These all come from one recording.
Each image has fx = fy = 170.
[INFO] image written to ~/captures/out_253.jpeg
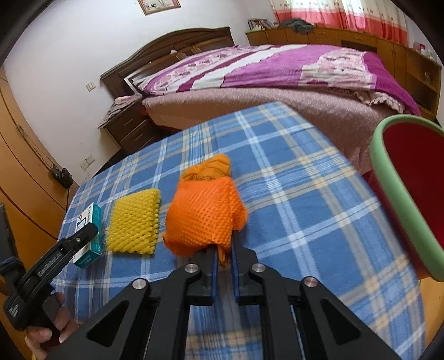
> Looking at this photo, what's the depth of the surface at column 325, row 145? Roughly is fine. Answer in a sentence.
It's 184 mm away.
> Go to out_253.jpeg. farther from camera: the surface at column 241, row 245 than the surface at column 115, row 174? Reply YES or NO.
NO.
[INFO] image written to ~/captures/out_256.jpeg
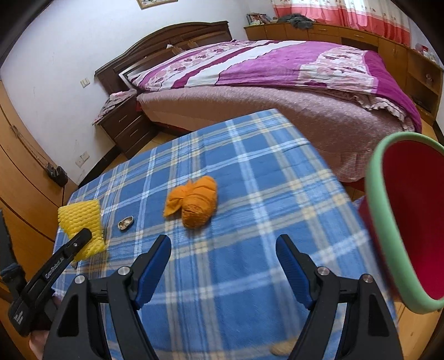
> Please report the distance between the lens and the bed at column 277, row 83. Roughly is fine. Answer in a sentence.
It's 532 mm away.
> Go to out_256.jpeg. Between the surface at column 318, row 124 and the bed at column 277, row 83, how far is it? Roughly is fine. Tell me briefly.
Estimated: 233 mm.
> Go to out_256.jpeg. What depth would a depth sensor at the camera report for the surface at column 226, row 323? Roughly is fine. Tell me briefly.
114 mm from the camera.
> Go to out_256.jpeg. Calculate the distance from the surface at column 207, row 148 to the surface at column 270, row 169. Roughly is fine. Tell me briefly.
Straight line: 109 mm.
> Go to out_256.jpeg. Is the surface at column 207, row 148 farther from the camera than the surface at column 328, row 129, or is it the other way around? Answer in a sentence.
The surface at column 328, row 129 is the more distant one.
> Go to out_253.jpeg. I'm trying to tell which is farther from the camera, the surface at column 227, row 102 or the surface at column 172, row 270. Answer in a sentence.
I think the surface at column 227, row 102.
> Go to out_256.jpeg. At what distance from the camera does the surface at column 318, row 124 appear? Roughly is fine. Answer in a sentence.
The depth is 461 mm.
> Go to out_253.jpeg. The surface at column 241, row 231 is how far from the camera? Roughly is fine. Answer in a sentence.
The depth is 151 mm.
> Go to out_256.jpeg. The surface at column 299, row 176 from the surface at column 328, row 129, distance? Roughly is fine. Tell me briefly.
roughly 412 mm
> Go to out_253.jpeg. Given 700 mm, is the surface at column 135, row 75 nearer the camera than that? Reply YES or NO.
NO.
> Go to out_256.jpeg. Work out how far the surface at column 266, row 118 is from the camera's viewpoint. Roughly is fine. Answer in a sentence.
The depth is 270 mm.
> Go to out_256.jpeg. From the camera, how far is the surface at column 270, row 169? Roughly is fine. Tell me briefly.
Looks like 200 mm.
